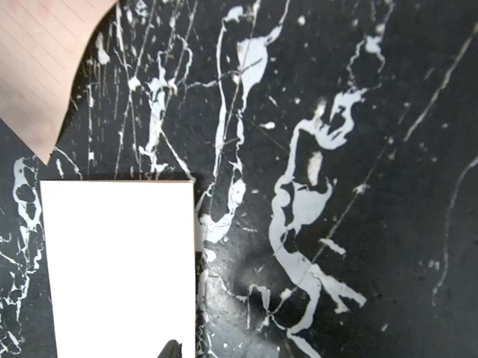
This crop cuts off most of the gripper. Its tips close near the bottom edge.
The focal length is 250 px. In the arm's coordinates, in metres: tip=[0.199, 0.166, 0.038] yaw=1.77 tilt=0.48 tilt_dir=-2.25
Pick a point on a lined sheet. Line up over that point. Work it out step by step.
Lined sheet: at (10, 34)
Where the gripper would land: (250, 316)
Error right in the image ~ -0.146 m
Error up in the image ~ 0.141 m
Image right, in the arm's axes = (cos(yaw), sin(yaw)) = (cos(1.77), sin(1.77)) = (-0.198, 0.980)
Image up, in the arm's axes = (-sin(yaw), cos(yaw)) = (-0.980, -0.198)
Move = error right * image right + error up * image up = -0.146 * (-0.198, 0.980) + 0.141 * (-0.980, -0.198) = (-0.109, -0.171) m
New position = tip + move = (0.199, 0.166) + (-0.109, -0.171) = (0.090, -0.005) m
Distance to move = sqrt((-0.109)**2 + (-0.171)**2) = 0.203 m
Lined up before the move (within 0.02 m)? 0.203 >= 0.02, so no
